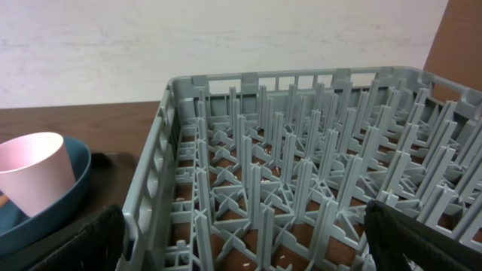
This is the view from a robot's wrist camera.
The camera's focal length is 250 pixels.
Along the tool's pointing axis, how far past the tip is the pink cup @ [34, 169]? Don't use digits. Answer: Five inches.
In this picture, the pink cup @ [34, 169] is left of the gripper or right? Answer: Left.
